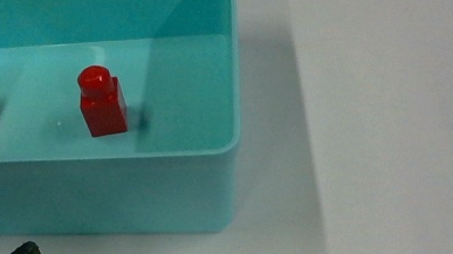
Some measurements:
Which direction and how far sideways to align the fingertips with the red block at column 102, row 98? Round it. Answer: 8 cm to the left
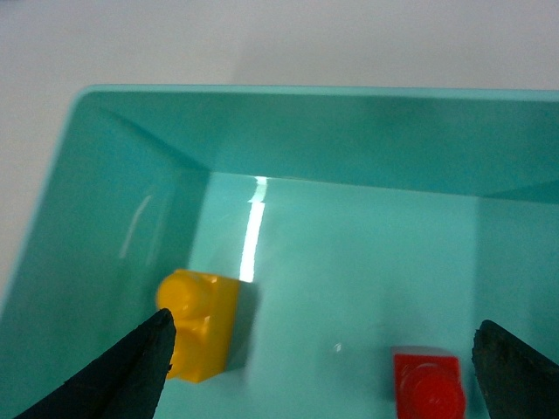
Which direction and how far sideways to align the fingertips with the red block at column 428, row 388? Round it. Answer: 6 cm to the right
